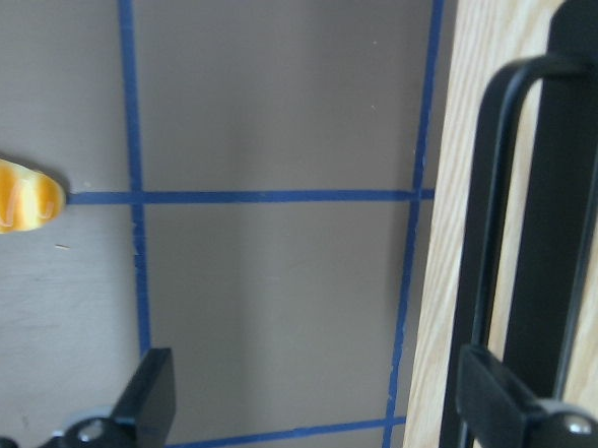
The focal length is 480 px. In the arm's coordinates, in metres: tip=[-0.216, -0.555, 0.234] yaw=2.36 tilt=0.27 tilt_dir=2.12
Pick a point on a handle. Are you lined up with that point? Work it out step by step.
Handle: pixel (483, 234)
Where the gripper would land: (225, 213)
Gap right in the picture ≈ 0.058 m
Gap up in the picture ≈ 0.039 m, ignoring height (the point only appears below the landing spot because of the viewpoint)
Picture right, in the arm's axes = (cos(yaw), sin(yaw)) = (cos(2.36), sin(2.36)) = (-0.710, 0.704)
Picture up, in the arm's axes = (-sin(yaw), cos(yaw)) = (-0.704, -0.710)
Move = gap right × picture right + gap up × picture up = 0.058 × (-0.710, 0.704) + 0.039 × (-0.704, -0.710) = (-0.069, 0.013) m
Target = tip + move = (-0.216, -0.555) + (-0.069, 0.013) = (-0.285, -0.542) m
Distance to move = √((-0.069)² + 0.013²) = 0.070 m
Lined up (within 0.02 m)? 0.070 ≥ 0.02, so no
